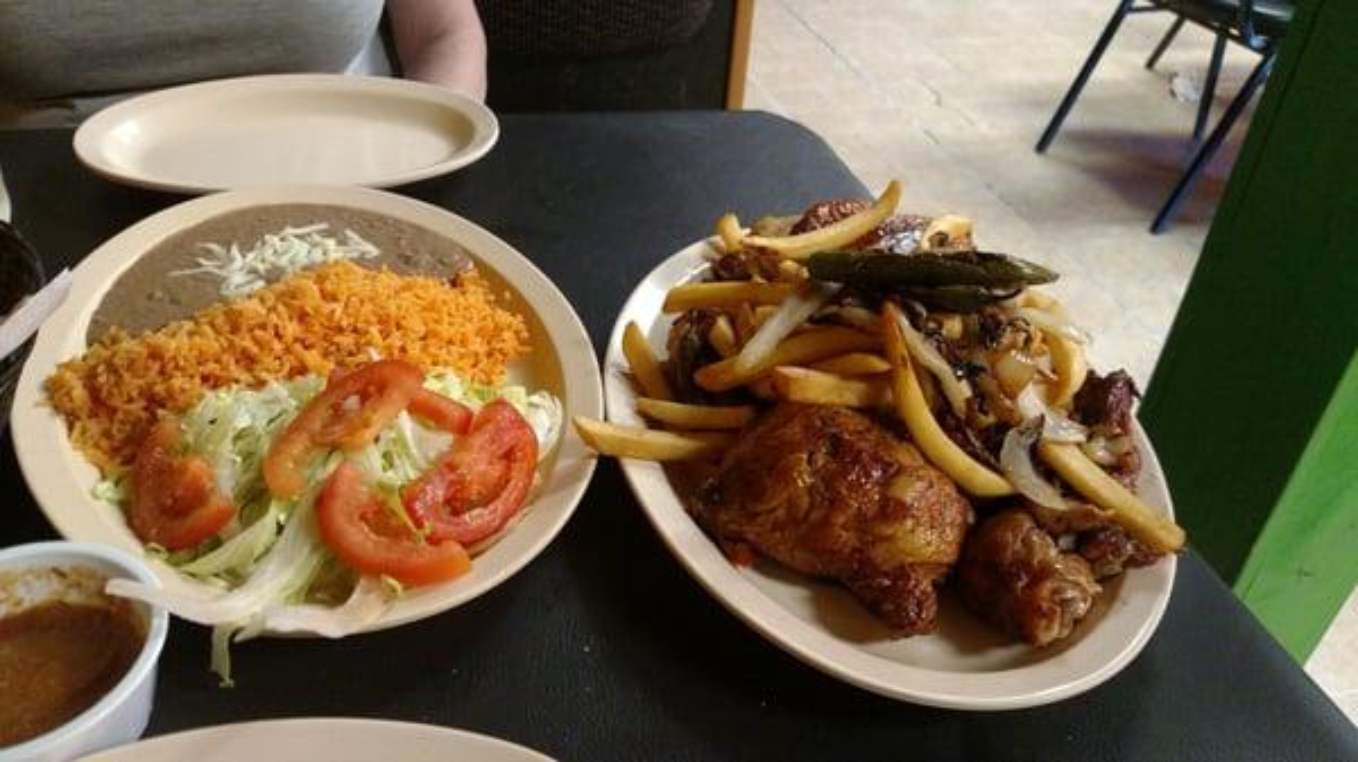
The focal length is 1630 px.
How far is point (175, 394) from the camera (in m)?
0.732
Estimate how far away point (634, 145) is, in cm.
105.0
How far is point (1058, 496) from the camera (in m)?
0.712
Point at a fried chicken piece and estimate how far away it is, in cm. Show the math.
Location: (840, 507)
Edge pixels: (727, 453), (953, 561)
Apparent span = √((953 − 727)² + (561 − 453)²) = 250 px
Physical span ≈ 10.8 cm
Distance from the camera = focal length × physical span ÷ apparent span = 1630 × 10.8 ÷ 250 = 70.4 cm
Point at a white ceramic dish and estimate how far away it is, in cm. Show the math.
Location: (845, 622)
Edge pixels: (609, 419), (1094, 686)
Apparent span = √((1094 − 609)² + (686 − 419)²) = 554 px
Physical span ≈ 23.4 cm
Distance from the camera = focal length × physical span ÷ apparent span = 1630 × 23.4 ÷ 554 = 68.8 cm
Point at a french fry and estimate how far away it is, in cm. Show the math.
Location: (929, 423)
Edge pixels: (883, 306), (978, 496)
Apparent span = √((978 − 883)² + (496 − 306)²) = 212 px
Physical span ≈ 9.3 cm
Distance from the camera = focal length × physical span ÷ apparent span = 1630 × 9.3 ÷ 212 = 71.5 cm
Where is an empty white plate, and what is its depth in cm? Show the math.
Location: (288, 134)
Edge pixels: (75, 139), (496, 125)
Apparent span = √((496 − 75)² + (139 − 125)²) = 421 px
Physical span ≈ 25.2 cm
Distance from the camera = focal length × physical span ÷ apparent span = 1630 × 25.2 ÷ 421 = 97.6 cm
